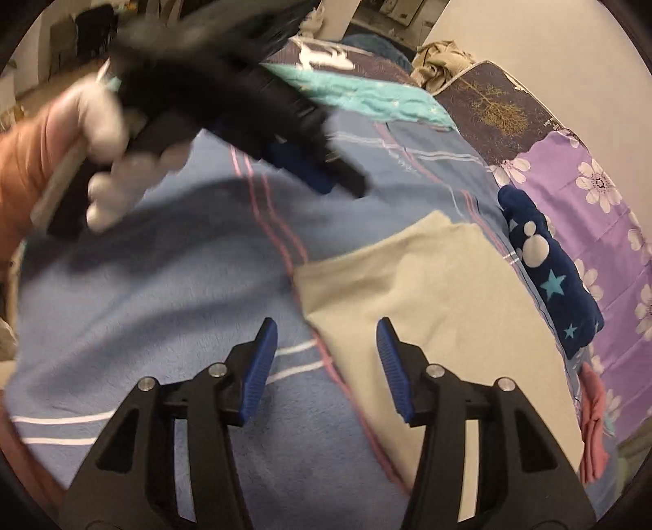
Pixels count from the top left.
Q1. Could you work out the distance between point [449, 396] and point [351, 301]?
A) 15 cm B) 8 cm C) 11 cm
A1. C

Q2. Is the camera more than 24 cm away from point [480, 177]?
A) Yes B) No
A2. A

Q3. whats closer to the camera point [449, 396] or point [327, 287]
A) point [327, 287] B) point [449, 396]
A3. B

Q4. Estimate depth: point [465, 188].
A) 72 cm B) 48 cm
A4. B

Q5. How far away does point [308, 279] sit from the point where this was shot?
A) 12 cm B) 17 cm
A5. B

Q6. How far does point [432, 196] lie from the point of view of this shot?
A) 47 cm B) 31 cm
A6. B

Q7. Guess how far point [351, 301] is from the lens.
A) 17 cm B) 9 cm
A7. A

